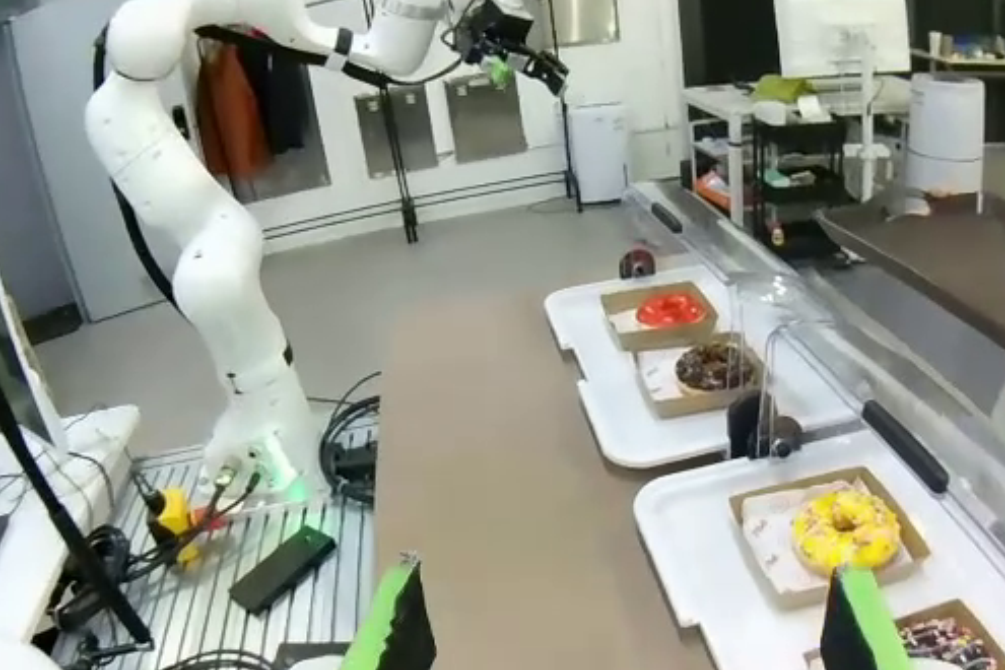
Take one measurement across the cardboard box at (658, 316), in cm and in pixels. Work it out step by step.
Physical span ≈ 14.4 cm
Edge pixels: (608, 324), (715, 309)
Span in the image = √((715 − 608)² + (324 − 309)²) = 108 px
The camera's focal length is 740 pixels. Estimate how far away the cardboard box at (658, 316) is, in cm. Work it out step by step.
Depth = focal length × physical span ÷ span in the image = 740 × 14.4 ÷ 108 = 98.7 cm
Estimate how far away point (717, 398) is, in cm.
77.3
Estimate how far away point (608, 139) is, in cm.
379.6
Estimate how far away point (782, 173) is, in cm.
307.0
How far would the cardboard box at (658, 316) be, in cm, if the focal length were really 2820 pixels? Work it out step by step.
Depth = focal length × physical span ÷ span in the image = 2820 × 14.4 ÷ 108 = 376.0 cm
